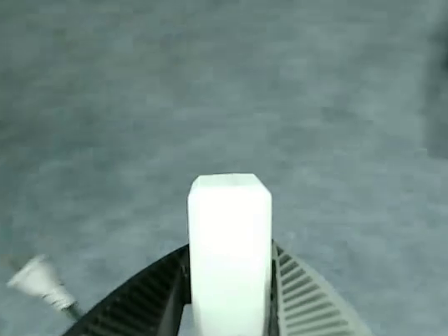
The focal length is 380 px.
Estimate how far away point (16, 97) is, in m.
0.216
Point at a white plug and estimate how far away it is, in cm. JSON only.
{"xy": [38, 280], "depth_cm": 24.3}
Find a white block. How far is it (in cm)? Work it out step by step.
Pixel: (228, 205)
Edges: (190, 269), (270, 269)
Apparent span = 270 - 190 = 80 px
Actual span ≈ 2.3 cm
Distance = focal length × actual span / apparent span = 380 × 2.3 / 80 = 10.9 cm
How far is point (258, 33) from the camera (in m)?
0.185
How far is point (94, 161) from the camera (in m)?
0.219
